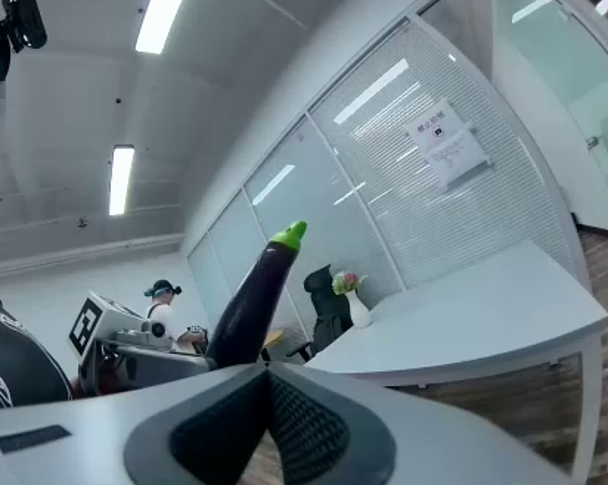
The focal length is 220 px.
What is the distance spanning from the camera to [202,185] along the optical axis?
10.368 ft

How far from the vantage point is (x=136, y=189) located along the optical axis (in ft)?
10.459

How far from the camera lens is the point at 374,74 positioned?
147.9cm

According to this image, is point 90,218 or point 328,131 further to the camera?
point 90,218

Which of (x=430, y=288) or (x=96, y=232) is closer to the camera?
(x=430, y=288)

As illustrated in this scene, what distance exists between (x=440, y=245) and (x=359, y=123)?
1072 millimetres

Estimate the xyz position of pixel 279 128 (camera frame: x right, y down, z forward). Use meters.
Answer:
(-0.221, -1.130, 2.091)

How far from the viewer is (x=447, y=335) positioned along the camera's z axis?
0.638 m

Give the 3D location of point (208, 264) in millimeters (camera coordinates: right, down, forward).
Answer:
(-1557, 356, 3432)

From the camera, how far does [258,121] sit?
88.59 inches

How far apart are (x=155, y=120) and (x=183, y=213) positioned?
1758 mm

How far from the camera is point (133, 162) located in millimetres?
2757

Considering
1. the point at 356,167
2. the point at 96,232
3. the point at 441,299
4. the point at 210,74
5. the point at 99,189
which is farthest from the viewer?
the point at 96,232

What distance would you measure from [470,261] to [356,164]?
3.474ft

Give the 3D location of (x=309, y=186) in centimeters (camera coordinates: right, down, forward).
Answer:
(5.1, -51.2, 202.4)

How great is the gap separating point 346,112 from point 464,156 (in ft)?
3.082

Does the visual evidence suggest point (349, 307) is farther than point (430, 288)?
Yes

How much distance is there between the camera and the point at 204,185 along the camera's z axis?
123.08 inches

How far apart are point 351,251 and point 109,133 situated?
3324 mm

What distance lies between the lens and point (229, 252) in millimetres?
2982

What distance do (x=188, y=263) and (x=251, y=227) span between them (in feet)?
7.324

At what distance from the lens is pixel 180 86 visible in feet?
7.267

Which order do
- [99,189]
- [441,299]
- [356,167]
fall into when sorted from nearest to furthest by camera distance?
1. [441,299]
2. [356,167]
3. [99,189]
